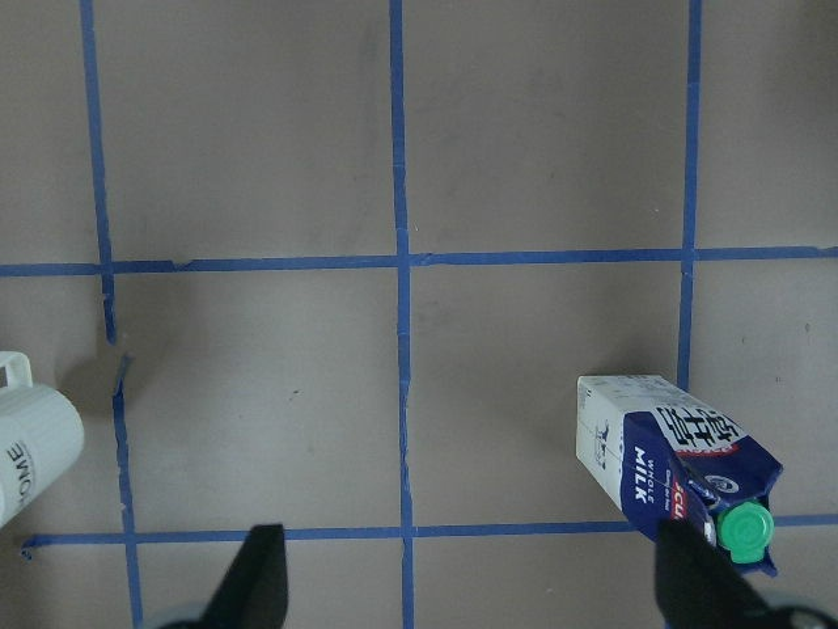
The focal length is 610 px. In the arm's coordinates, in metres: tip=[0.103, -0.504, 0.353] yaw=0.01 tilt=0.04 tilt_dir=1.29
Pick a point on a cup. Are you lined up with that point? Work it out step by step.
Cup: at (42, 433)
Where the gripper would land: (433, 351)
Offset right in the picture ~ -0.281 m
Offset up in the picture ~ -0.041 m
Picture right, in the arm's axes = (cos(yaw), sin(yaw)) = (cos(0.01), sin(0.01)) = (1.000, 0.010)
Picture up, in the arm's axes = (-sin(yaw), cos(yaw)) = (-0.010, 1.000)
Move = offset right * picture right + offset up * picture up = -0.281 * (1.000, 0.010) + (-0.041) * (-0.010, 1.000) = (-0.281, -0.044) m
Target = tip + move = (0.103, -0.504) + (-0.281, -0.044) = (-0.178, -0.548) m
Length of the move = sqrt((-0.281)**2 + (-0.044)**2) = 0.284 m
Lined up (within 0.02 m)? 0.284 >= 0.02, so no
